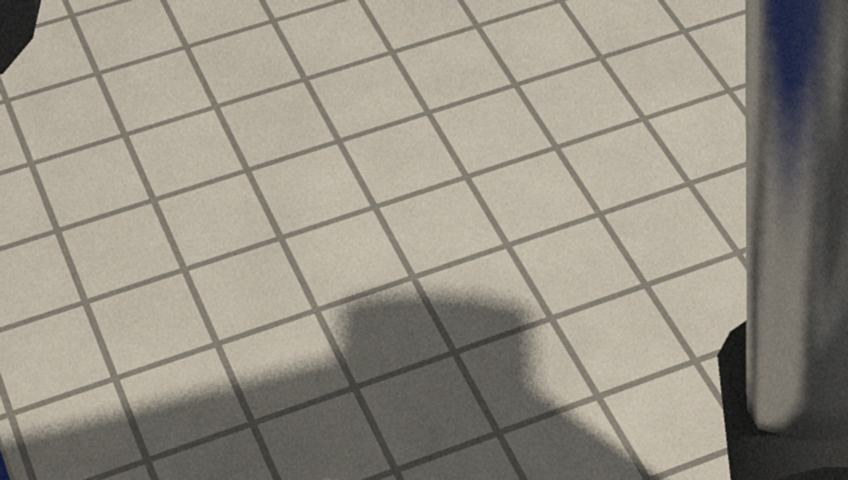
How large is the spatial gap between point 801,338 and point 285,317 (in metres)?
0.375

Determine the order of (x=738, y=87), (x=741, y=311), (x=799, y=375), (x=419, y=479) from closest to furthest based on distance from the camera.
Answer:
(x=799, y=375) → (x=419, y=479) → (x=741, y=311) → (x=738, y=87)

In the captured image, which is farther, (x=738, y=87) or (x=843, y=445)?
(x=738, y=87)

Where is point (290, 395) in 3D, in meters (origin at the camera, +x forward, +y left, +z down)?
(0.902, 0.063, 0.074)

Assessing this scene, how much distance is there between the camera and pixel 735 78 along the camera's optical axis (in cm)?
103.4

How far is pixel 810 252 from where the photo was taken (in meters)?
0.576

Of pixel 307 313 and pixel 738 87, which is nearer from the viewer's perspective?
pixel 307 313

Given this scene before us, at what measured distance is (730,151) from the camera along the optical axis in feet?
3.276

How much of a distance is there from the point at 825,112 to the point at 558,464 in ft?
1.225

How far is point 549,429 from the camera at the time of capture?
0.885 meters

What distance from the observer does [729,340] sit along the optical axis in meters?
0.701

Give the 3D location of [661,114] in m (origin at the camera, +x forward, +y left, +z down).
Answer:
(1.018, -0.127, -0.067)

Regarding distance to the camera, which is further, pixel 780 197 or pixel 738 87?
pixel 738 87

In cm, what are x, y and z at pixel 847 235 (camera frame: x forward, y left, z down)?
(56.8, -12.7, -0.1)

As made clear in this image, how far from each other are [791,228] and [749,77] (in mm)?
52

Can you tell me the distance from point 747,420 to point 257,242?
0.360 m

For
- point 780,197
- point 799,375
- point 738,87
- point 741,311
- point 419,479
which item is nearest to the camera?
point 780,197

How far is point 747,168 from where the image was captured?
58.0 centimetres

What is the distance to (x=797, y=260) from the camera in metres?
0.582

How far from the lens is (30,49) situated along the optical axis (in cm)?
106.4

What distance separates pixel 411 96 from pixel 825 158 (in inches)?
19.94

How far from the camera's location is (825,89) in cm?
52.3

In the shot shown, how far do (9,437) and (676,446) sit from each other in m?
0.311
